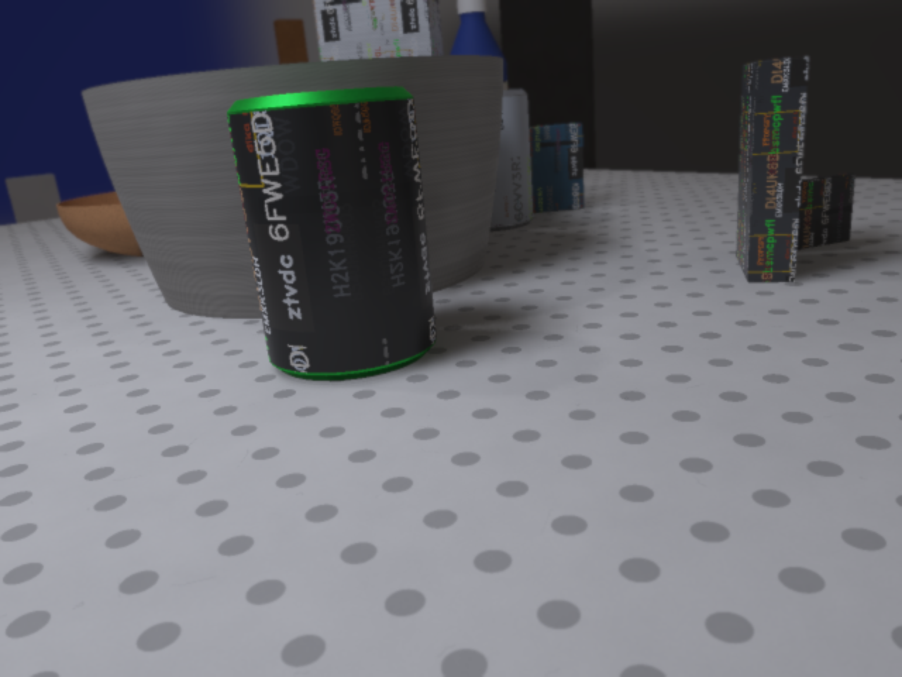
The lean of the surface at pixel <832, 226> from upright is 0°.
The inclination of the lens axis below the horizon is 18°.
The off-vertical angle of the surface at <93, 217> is 7°.
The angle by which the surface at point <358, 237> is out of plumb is 0°.
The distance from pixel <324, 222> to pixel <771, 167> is 229 millimetres.
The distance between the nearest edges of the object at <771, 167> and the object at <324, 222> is 172 millimetres.
